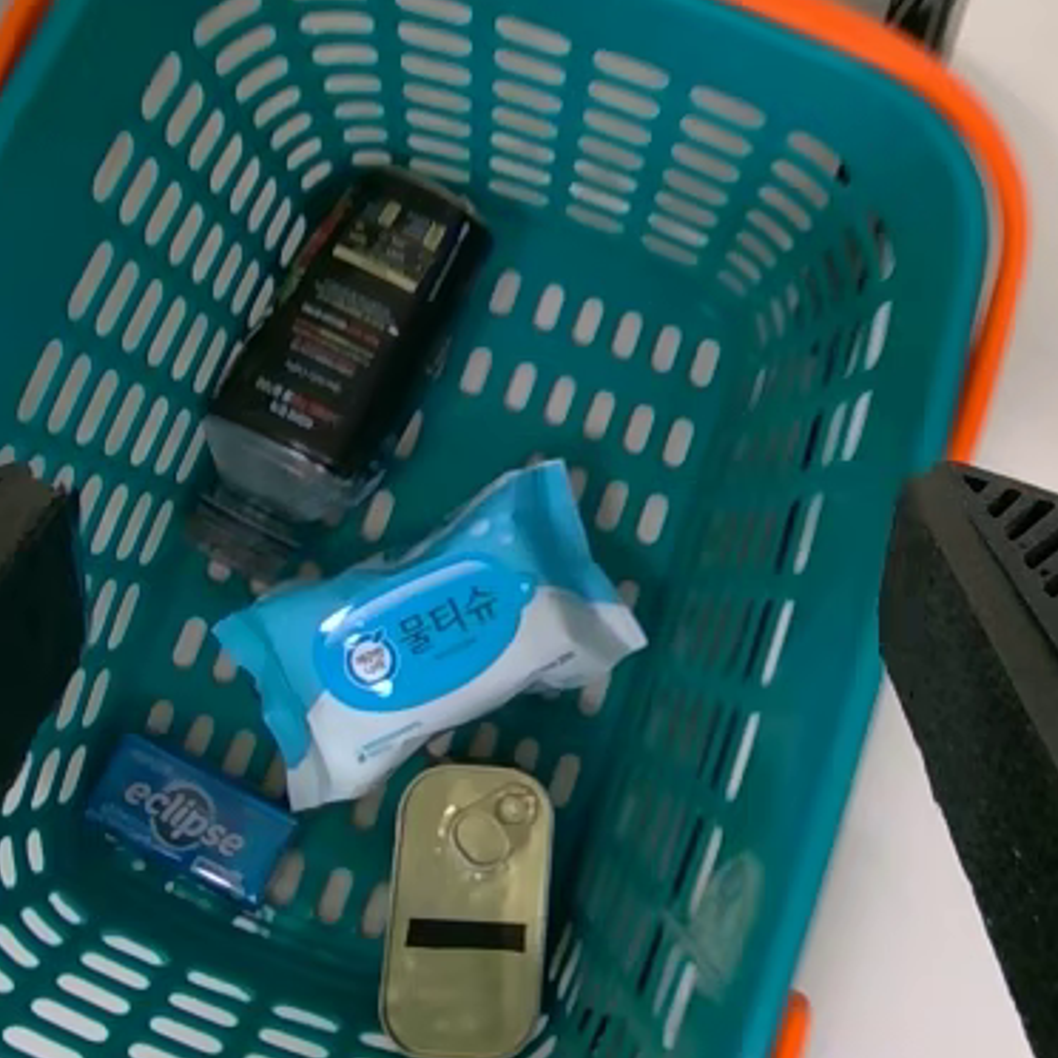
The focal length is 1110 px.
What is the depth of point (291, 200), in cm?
45.3
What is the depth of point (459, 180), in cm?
47.3
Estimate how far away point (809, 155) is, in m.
0.365
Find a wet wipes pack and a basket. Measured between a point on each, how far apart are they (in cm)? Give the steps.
Wet wipes pack: pixel (373, 658), depth ≈ 40.3 cm
Basket: pixel (726, 180), depth ≈ 40.2 cm
Offset in the image plane ≈ 21.5 cm
Depth offset = 40.3 - 40.2 = 0.1 cm
Straight-line distance = √(offset in the image plane² + depth offset²) = √(21.5² + 0.1²) = 21.5 cm
